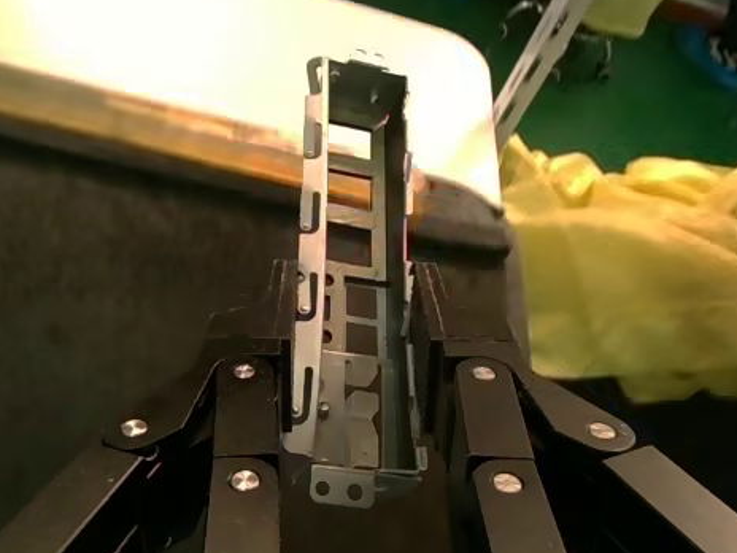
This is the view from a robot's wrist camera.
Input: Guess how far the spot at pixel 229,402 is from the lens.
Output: Approximately 10.3 centimetres
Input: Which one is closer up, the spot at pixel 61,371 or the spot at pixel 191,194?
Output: The spot at pixel 61,371
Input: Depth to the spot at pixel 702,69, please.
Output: Approximately 252.8 centimetres
